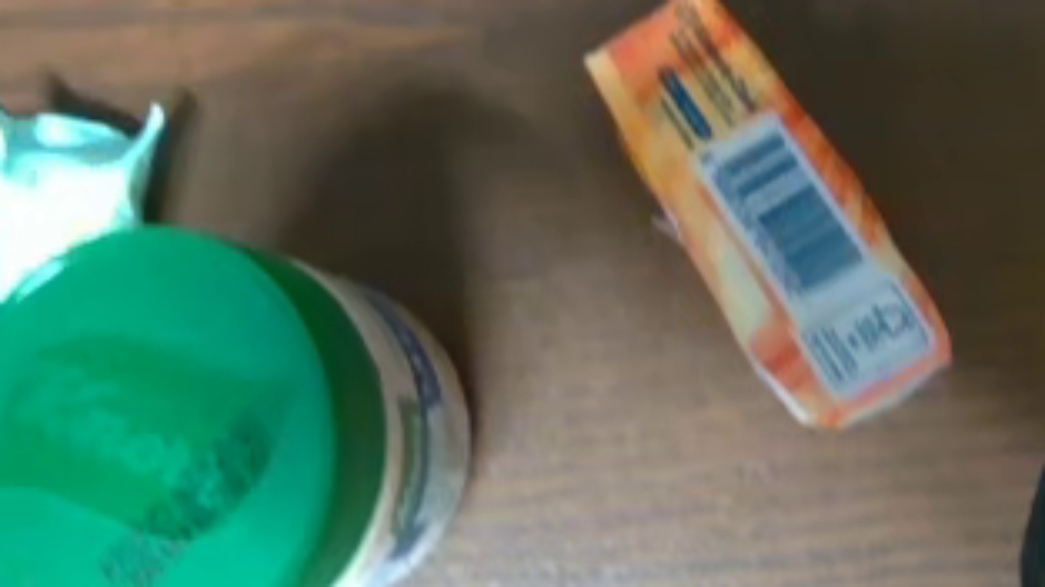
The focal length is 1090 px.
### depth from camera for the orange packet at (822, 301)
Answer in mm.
About 169 mm.

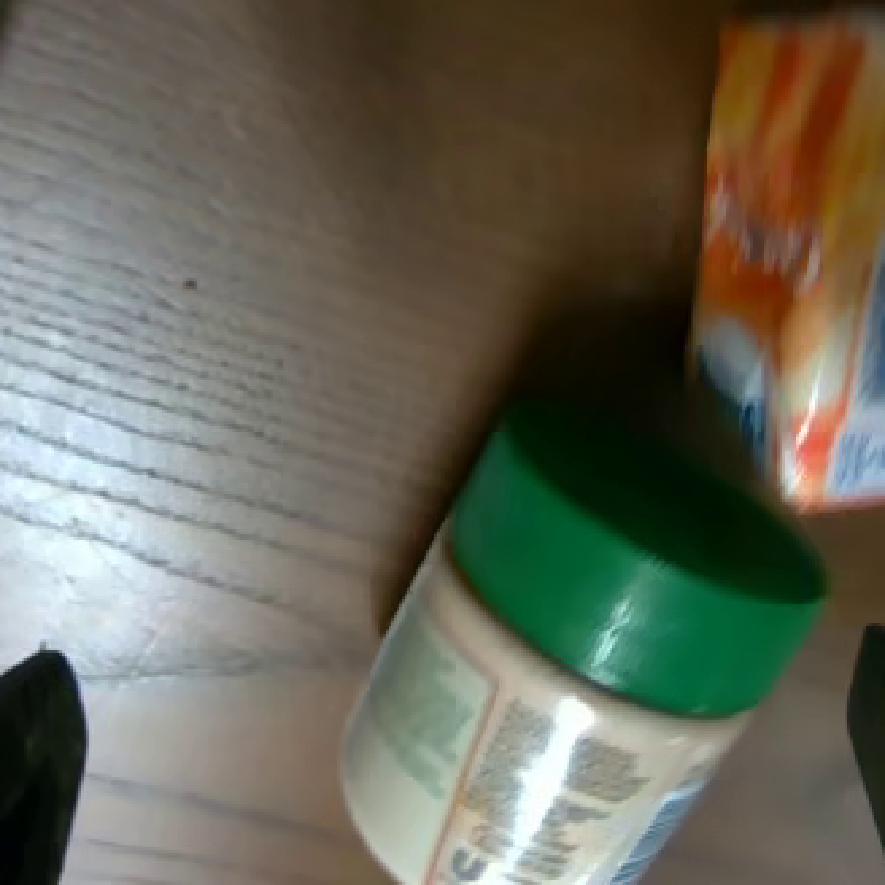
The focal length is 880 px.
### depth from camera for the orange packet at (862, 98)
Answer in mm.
About 120 mm.

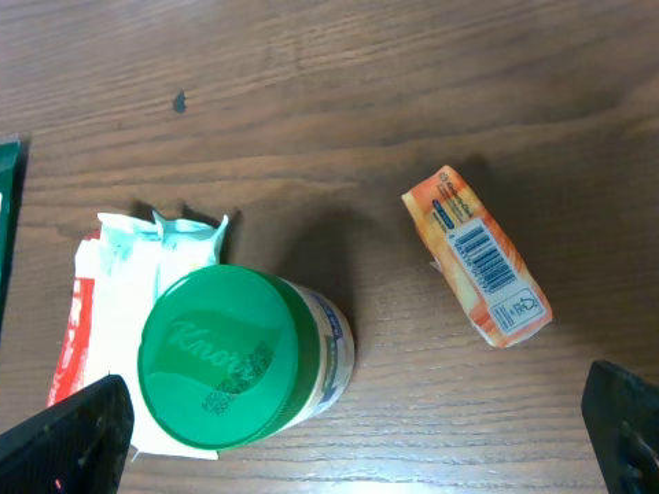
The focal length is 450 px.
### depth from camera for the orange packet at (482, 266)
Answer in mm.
About 173 mm.

